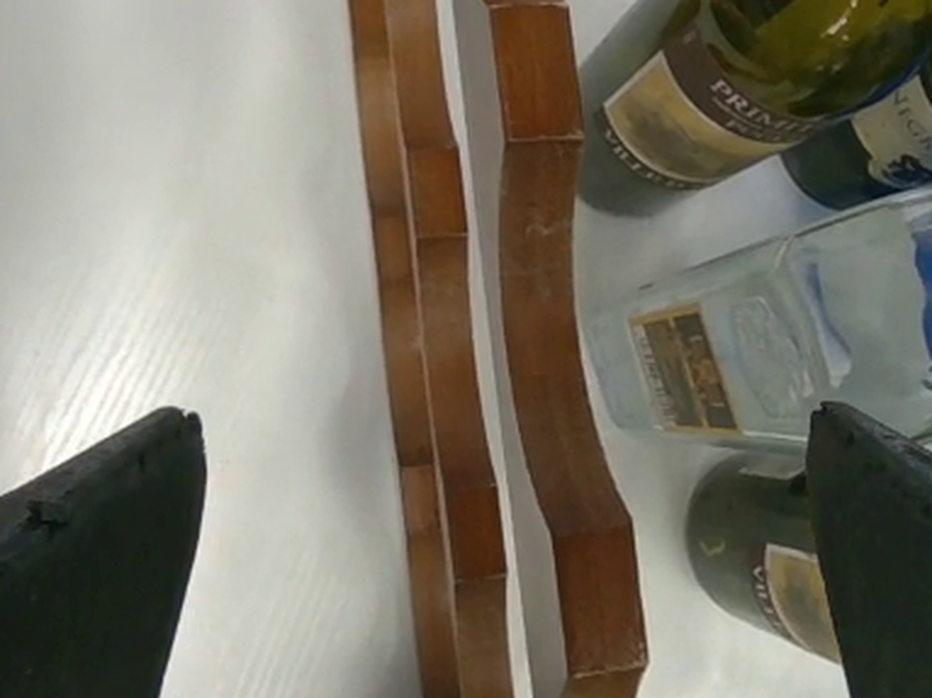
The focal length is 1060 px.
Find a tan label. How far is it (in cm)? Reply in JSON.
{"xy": [689, 392], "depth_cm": 36.1}
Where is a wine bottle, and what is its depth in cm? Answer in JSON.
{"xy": [782, 23], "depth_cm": 28.7}
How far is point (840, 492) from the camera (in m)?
0.132
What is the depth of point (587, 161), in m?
0.425
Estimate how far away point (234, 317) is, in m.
0.429
